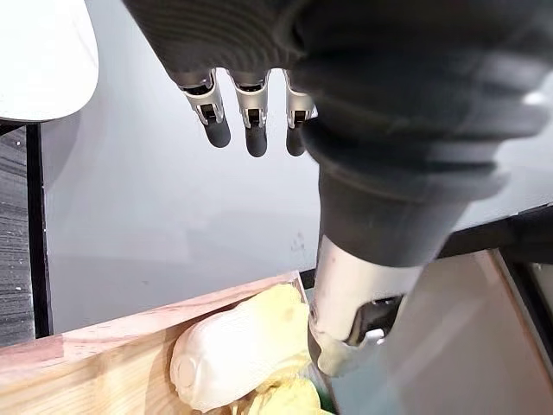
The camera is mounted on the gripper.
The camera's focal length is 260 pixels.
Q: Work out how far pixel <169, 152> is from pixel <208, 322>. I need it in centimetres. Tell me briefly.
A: Just about 54.0 centimetres.
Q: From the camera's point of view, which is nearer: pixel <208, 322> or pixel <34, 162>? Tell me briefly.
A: Pixel <208, 322>, I think.
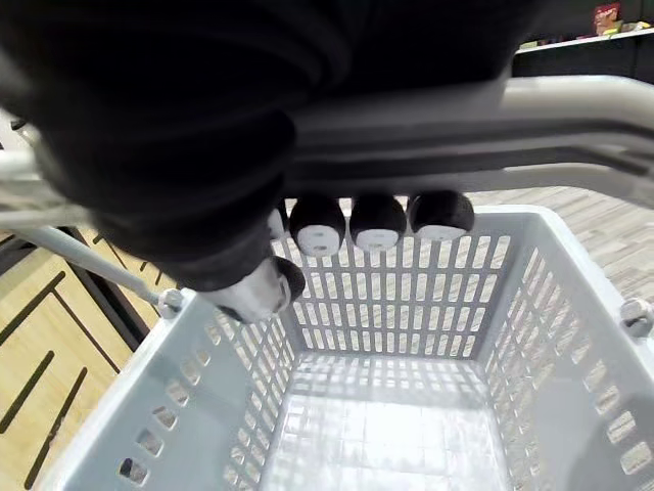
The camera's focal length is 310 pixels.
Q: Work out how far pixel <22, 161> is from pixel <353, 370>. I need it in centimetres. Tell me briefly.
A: Just about 35.2 centimetres.
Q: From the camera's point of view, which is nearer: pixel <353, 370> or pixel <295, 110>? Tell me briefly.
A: Pixel <295, 110>, I think.
